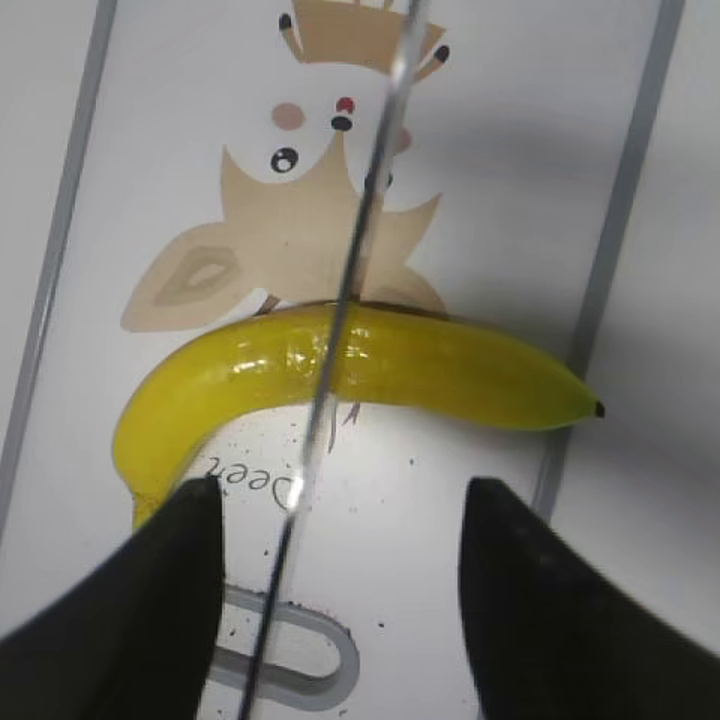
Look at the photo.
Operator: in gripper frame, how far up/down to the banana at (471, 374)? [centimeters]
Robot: Go 2.9 centimeters down.
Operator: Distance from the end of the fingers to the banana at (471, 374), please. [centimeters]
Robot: I'd put it at 13.7 centimeters.
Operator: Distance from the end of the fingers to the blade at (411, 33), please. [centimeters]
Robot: I'd put it at 21.6 centimeters.
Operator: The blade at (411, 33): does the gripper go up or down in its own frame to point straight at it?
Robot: Go up.
